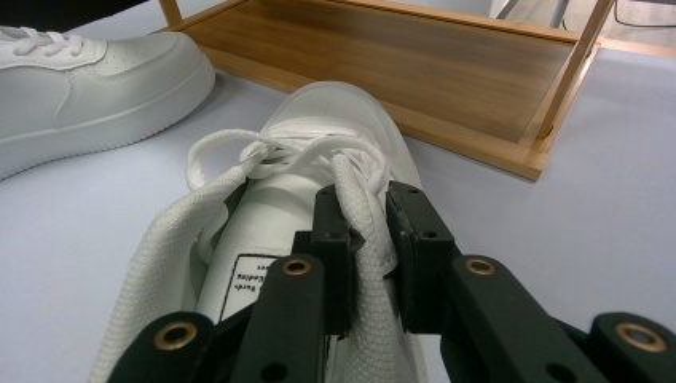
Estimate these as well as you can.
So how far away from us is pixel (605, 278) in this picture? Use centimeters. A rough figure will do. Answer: 18
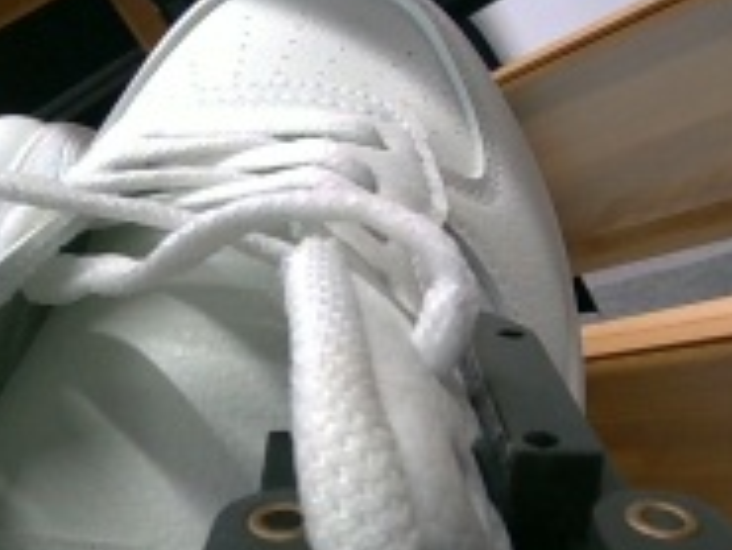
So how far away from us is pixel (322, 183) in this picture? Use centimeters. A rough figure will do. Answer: 14
